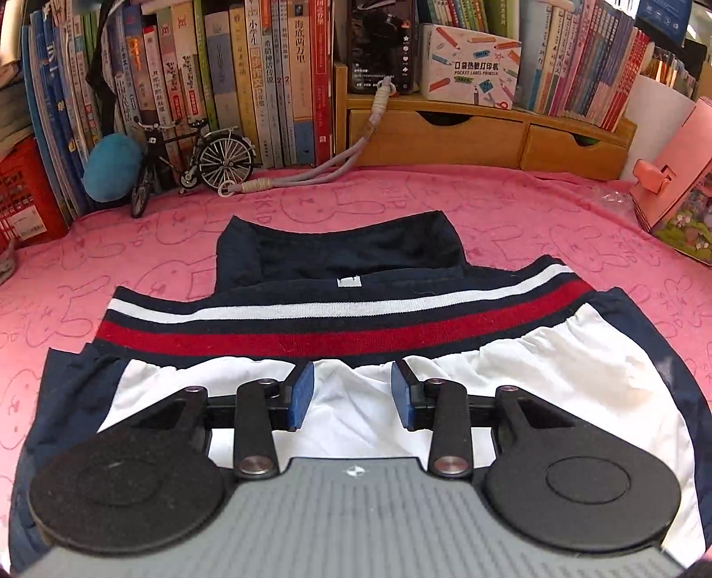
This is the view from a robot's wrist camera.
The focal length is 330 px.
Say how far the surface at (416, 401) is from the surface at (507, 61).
388 millimeters
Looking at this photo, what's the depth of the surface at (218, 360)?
154 millimeters
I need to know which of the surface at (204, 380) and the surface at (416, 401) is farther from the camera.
the surface at (204, 380)
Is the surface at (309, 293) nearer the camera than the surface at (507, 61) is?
yes
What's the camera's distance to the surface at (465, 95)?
319 millimeters
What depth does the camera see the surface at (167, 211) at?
306 millimeters
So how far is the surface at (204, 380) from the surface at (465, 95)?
375 millimeters
